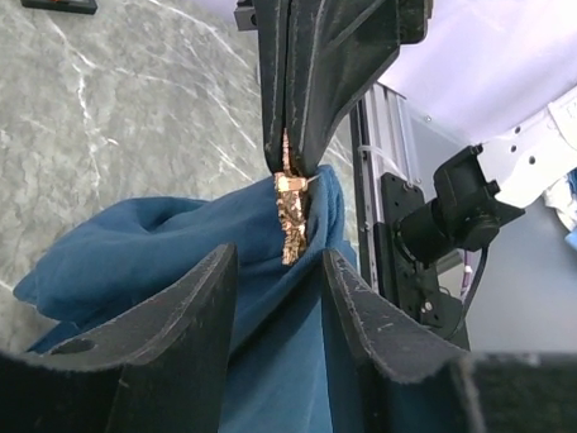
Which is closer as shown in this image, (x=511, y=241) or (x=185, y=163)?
(x=185, y=163)

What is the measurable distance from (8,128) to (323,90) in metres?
0.334

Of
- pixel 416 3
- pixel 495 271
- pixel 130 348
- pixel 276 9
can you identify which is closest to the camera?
pixel 130 348

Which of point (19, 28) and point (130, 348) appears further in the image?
point (19, 28)

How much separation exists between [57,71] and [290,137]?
383 mm

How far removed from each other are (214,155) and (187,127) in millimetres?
38

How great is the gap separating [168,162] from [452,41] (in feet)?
1.537

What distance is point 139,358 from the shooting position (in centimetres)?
6.8

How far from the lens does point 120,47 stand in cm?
49.8

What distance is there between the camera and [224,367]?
0.412 feet

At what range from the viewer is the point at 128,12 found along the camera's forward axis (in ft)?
1.737

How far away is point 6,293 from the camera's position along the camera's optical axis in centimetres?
33.0

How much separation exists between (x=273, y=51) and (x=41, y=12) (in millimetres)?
425

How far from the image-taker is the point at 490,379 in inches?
1.28

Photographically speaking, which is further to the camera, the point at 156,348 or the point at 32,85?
the point at 32,85

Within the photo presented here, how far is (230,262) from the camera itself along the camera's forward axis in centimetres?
13.4

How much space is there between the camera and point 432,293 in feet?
1.862

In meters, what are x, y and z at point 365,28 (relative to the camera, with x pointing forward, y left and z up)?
(0.174, -0.027, 0.067)

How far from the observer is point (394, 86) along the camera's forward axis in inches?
30.41

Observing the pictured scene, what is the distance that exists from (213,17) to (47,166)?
1.052ft

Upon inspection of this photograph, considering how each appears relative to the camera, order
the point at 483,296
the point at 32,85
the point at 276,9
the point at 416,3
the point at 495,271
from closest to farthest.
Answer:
the point at 276,9, the point at 416,3, the point at 32,85, the point at 483,296, the point at 495,271

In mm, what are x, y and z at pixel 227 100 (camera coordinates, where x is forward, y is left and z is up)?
(549, 68, 129)

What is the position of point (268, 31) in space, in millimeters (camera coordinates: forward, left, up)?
(137, 6, 52)
